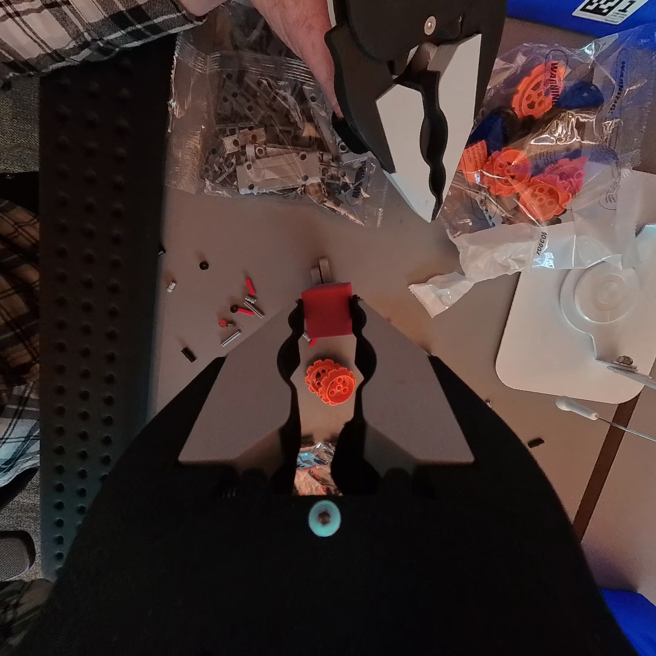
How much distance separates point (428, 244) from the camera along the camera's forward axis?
0.882 feet

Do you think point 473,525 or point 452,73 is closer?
point 473,525

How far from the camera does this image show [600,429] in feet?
1.019

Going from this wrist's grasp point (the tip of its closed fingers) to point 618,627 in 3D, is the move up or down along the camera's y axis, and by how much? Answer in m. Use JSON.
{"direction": "down", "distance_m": 0.060}

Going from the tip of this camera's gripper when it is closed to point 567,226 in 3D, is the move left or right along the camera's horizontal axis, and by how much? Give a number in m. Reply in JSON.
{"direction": "right", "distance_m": 0.191}

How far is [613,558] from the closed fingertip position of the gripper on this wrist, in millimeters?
505

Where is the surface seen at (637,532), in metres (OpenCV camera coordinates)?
(0.379, 0.251, 0.337)

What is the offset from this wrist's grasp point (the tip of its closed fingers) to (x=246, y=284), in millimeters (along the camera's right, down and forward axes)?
(-80, -28, 117)

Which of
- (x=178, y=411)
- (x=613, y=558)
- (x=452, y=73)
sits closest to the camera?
(x=178, y=411)

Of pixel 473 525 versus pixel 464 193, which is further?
pixel 464 193

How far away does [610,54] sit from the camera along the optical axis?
0.728ft

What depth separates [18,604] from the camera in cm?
96.0

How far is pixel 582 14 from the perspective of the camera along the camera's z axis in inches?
8.71

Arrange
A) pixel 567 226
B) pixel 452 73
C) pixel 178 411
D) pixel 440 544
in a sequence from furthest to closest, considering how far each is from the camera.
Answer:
pixel 567 226 → pixel 452 73 → pixel 178 411 → pixel 440 544

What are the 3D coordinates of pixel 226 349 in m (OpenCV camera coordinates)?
(-0.104, 0.022, 0.282)

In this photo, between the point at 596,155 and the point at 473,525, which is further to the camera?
the point at 596,155

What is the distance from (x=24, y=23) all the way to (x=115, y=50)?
0.046 meters

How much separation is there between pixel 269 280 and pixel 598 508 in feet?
1.532

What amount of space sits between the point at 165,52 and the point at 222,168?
8.8 cm

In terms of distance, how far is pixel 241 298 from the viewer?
27.3 centimetres

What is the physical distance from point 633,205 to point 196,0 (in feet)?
1.281

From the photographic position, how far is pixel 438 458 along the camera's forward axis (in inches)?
2.51

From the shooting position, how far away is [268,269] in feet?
0.883

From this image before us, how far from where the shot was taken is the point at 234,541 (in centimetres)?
4.6

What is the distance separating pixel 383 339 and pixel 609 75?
317 mm

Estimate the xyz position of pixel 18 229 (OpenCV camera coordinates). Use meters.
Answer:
(-0.382, -0.122, 0.340)

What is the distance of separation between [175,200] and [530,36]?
1.130 ft
